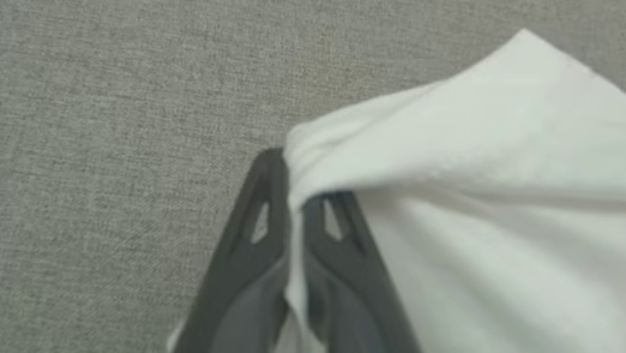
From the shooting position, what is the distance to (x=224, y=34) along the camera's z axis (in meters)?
0.195

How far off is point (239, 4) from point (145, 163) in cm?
7.1

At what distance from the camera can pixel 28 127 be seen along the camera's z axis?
0.163 m

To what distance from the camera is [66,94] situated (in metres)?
0.171

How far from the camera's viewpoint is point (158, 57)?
0.605 feet

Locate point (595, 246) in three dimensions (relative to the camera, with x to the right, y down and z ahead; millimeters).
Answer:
(59, 14, 128)

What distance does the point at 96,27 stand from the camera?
0.185 m

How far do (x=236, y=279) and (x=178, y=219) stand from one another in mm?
90

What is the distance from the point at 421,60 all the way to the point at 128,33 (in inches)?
3.99

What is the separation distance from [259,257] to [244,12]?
14.0cm

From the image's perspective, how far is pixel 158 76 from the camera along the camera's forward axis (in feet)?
0.593

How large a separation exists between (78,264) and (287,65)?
0.091 m

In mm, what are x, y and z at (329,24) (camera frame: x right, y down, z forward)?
(6, -55, 207)

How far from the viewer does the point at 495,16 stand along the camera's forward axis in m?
0.227

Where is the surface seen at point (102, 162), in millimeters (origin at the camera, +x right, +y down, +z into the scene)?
(-60, -4, 164)

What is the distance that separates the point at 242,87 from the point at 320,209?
103 mm

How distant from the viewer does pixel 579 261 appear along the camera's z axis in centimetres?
12.8

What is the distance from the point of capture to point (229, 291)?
75 millimetres
